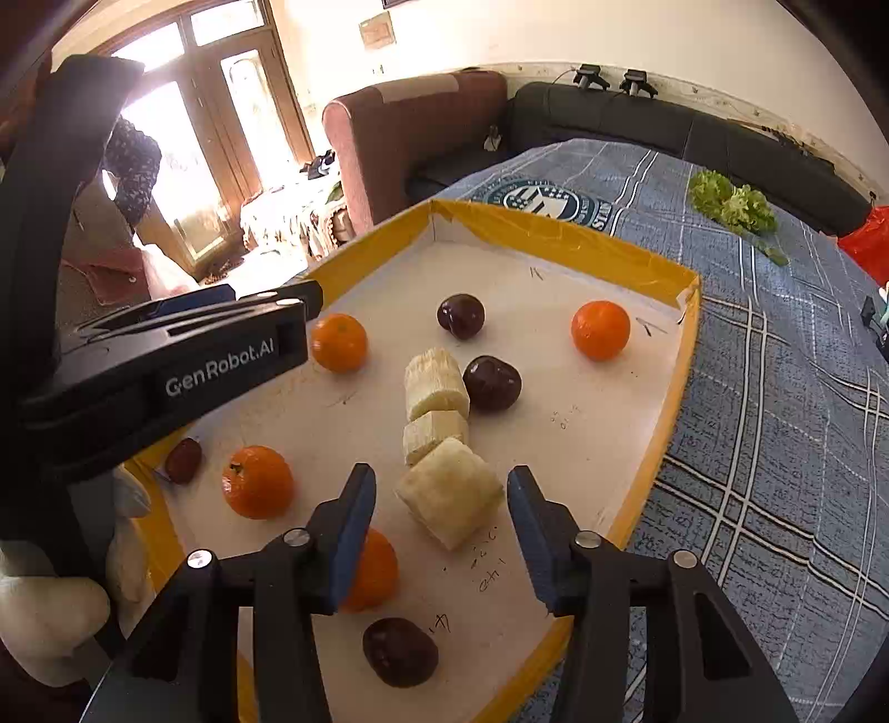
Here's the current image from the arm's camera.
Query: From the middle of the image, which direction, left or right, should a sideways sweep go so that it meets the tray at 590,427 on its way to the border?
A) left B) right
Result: B
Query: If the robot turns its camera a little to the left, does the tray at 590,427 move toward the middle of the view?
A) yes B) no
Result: B
